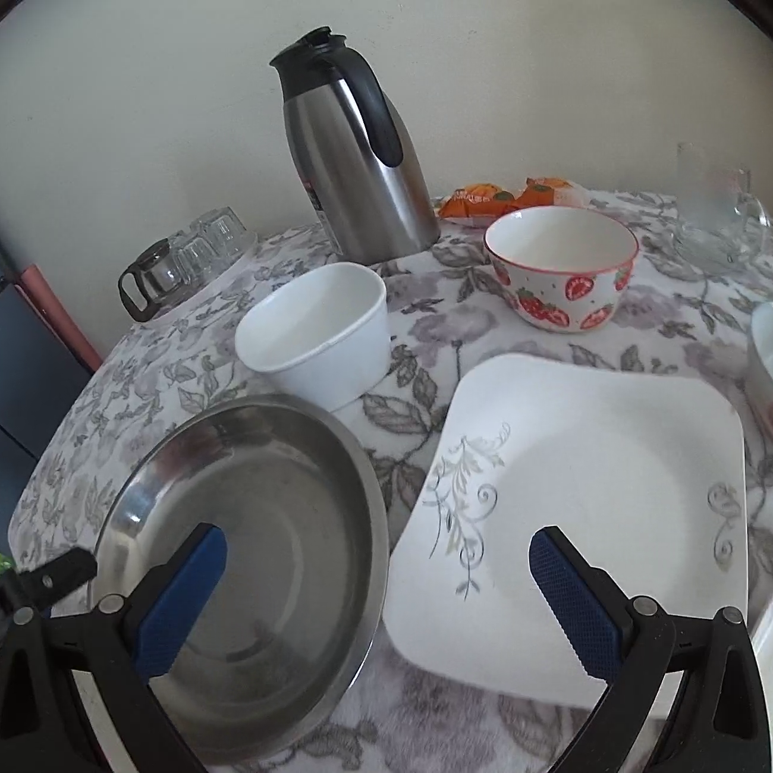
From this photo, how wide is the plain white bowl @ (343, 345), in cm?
The plain white bowl @ (343, 345): about 8.6 cm.
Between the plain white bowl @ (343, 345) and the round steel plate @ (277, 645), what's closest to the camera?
Going with the round steel plate.
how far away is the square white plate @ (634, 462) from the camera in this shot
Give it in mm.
154 mm from the camera.
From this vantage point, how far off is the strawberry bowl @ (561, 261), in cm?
Maybe 26.0 cm.
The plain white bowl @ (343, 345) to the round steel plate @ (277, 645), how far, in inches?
approx 6.9 in
